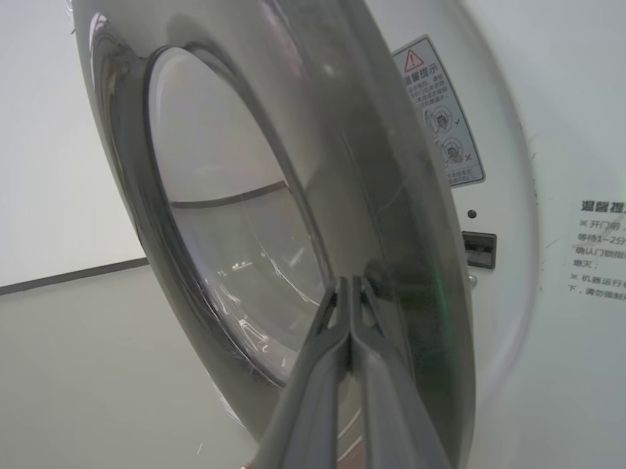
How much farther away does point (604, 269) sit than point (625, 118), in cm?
Approximately 2.0 cm.
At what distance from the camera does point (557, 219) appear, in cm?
The camera is 15.1 cm from point (557, 219).
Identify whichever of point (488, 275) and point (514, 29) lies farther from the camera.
Point (488, 275) is farther.
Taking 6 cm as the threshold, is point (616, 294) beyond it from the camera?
Yes.
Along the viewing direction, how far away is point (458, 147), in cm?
I'd say 18.1 cm.
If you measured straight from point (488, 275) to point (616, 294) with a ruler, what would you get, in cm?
6.5 cm
